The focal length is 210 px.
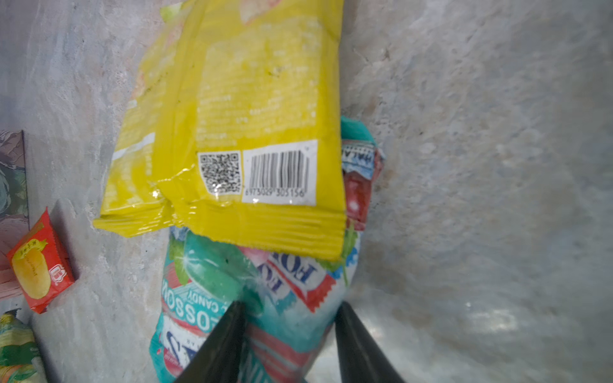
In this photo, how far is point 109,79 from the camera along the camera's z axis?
7.85 inches

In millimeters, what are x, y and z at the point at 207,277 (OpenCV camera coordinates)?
(-38, 37, 100)

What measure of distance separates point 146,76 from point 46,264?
257mm

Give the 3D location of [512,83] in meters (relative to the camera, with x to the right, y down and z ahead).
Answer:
(0.088, -0.040, 0.085)

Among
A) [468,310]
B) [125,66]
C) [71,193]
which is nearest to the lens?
[468,310]

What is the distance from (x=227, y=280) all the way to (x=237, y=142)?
55 mm

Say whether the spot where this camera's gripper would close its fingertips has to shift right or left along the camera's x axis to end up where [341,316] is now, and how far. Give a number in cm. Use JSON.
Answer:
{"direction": "right", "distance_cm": 2.1}

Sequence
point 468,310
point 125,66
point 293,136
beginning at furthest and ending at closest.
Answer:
point 125,66 → point 468,310 → point 293,136

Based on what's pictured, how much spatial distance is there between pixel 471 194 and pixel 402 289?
0.050 meters

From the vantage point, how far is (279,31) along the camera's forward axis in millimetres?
80

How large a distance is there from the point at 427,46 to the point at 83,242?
0.330 meters

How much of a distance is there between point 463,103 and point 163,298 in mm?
178

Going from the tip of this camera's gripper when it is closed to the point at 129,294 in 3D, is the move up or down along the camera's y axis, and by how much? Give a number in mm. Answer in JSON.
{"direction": "down", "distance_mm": 37}

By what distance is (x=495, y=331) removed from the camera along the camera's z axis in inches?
3.52

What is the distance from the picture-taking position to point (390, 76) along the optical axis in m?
0.102

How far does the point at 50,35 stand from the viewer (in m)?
0.246

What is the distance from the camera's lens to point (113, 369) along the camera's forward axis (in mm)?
212

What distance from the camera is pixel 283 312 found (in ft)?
0.255

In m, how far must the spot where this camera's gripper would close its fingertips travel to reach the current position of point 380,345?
0.053

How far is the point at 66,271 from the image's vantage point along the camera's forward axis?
22.9cm

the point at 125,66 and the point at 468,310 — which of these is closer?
the point at 468,310

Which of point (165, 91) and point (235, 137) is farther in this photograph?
point (165, 91)

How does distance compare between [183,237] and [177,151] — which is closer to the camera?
[177,151]

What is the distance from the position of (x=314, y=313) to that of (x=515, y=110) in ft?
0.352

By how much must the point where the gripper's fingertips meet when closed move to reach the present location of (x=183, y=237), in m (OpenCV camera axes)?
(-0.054, -0.028, 0.017)

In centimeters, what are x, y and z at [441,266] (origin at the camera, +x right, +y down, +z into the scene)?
(6.8, 3.1, 9.6)

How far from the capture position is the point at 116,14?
19.2cm
